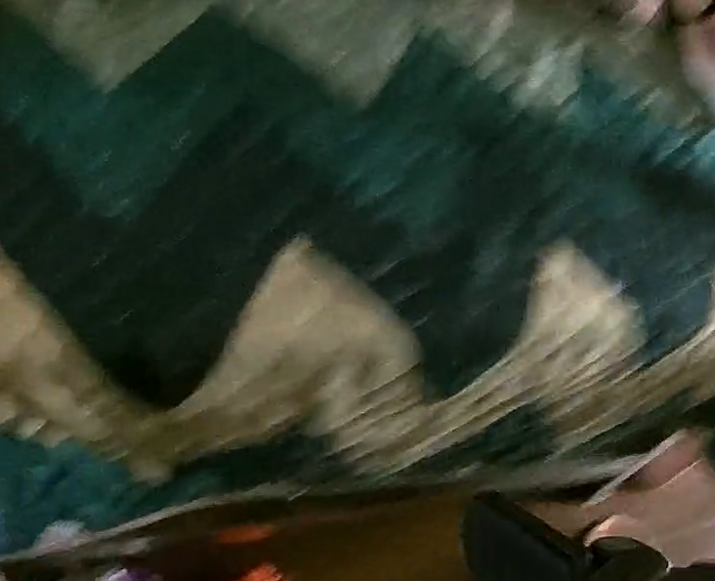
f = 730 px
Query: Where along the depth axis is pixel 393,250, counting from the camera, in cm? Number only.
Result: 34.6
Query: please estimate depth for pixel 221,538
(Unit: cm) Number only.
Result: 59.8
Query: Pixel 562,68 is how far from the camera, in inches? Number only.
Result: 20.2
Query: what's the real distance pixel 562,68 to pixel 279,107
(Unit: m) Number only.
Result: 0.241
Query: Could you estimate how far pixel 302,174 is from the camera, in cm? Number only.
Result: 36.0
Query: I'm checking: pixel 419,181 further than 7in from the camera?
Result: yep
